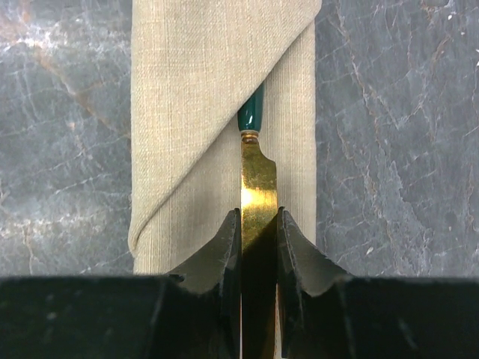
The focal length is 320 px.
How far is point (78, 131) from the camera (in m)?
0.141
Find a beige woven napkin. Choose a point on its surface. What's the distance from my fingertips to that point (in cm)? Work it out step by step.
Where the fingertips would meet: at (261, 217), depth ≈ 15.0 cm
Beige woven napkin: at (209, 45), depth ≈ 13.4 cm
Ahead = object depth - fingertip depth = 13.4 - 15.0 = -1.6 cm
Right of the fingertips ≈ -2.1 cm
Down from the fingertips ≈ -7.3 cm
Total distance = sqrt(ahead^2 + right^2 + down^2) = sqrt((-1.6)^2 + (-2.1)^2 + (-7.3)^2) = 7.8 cm
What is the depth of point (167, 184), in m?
0.133
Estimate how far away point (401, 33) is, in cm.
20.2
